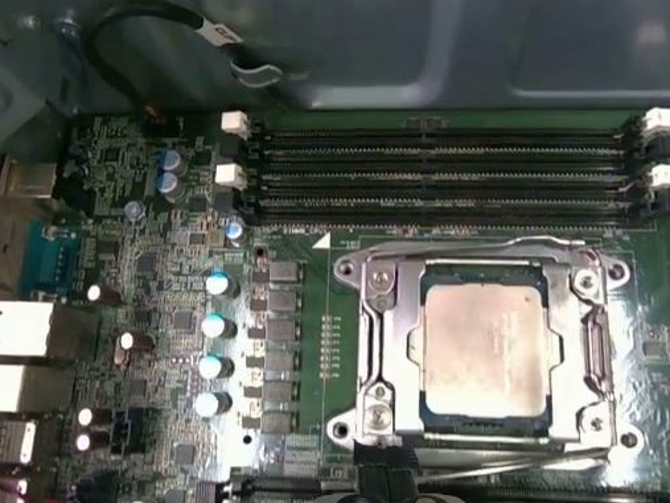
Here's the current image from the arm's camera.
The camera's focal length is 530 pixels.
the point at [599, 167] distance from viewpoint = 7.3in
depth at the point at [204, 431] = 7.2in
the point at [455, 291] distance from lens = 7.0in
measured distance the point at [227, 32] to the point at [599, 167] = 5.4in
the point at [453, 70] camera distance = 7.2in
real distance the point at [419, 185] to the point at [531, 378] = 3.1in
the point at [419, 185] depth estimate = 7.6in
